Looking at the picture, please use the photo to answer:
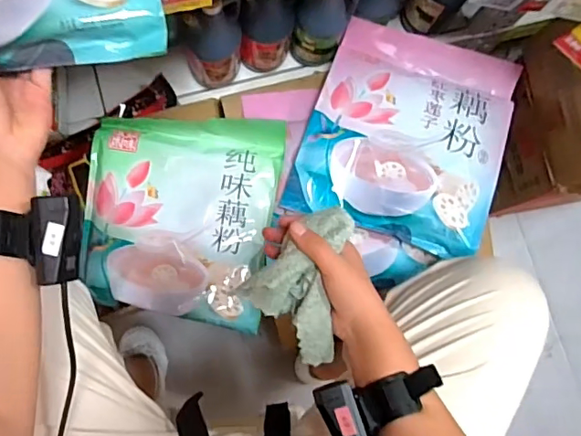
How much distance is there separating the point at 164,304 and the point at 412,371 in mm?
398

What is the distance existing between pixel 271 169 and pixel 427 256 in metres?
0.26

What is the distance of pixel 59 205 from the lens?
0.38 m

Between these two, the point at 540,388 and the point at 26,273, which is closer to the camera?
the point at 26,273

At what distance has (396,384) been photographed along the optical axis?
1.501 feet

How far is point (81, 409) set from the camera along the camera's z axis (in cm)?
48.1

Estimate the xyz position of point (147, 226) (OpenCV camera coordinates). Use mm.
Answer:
(-211, 12, 727)

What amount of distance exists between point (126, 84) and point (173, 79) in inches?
3.13

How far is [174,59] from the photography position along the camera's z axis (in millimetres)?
864

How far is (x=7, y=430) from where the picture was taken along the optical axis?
1.082ft

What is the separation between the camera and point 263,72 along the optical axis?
2.865 feet

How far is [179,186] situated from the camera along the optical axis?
730 millimetres

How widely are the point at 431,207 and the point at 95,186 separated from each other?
0.49 metres

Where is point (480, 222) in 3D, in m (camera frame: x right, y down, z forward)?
(0.259, 0.006, 0.733)

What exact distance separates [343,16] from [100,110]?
42.0 cm

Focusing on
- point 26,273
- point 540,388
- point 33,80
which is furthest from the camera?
point 540,388

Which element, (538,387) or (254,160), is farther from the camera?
(538,387)

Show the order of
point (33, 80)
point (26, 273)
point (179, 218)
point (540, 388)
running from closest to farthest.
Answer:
point (26, 273), point (33, 80), point (179, 218), point (540, 388)

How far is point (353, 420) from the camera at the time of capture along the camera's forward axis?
17.85 inches

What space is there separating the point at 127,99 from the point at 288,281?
49.3cm

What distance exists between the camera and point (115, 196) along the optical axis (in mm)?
730

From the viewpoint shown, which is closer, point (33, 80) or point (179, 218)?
point (33, 80)

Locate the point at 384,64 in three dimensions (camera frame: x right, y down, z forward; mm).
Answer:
(140, -237, 804)
